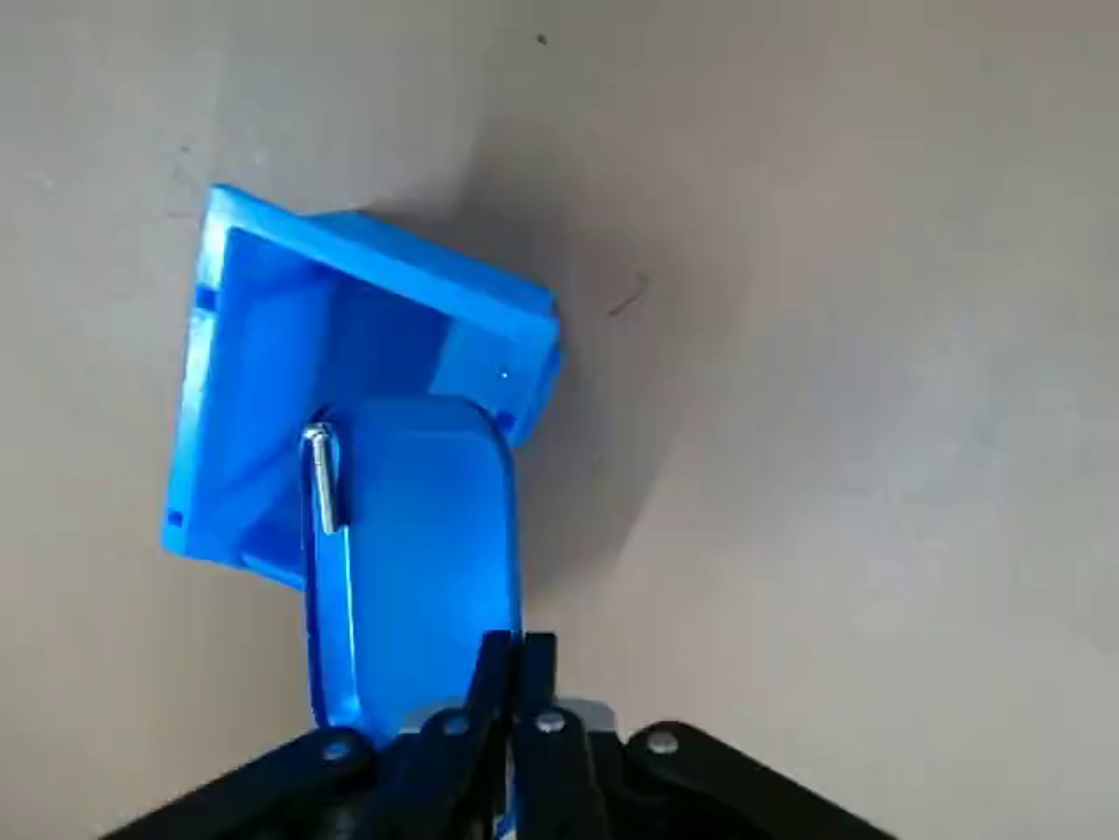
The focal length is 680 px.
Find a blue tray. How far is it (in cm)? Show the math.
Pixel: (413, 578)
Edge pixels: (308, 574), (514, 565)
Apparent size = √((514 − 308)² + (574 − 565)²) = 206 px
Actual size ≈ 5.3 cm
Depth = focal length × actual size / apparent size = 680 × 5.3 / 206 = 17.5 cm
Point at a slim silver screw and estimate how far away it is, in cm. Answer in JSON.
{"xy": [317, 433], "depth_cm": 16.6}
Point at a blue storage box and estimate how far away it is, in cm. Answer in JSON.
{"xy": [340, 310], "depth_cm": 28.4}
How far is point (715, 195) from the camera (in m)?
0.25
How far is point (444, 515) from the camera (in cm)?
16.8
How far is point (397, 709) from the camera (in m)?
0.17
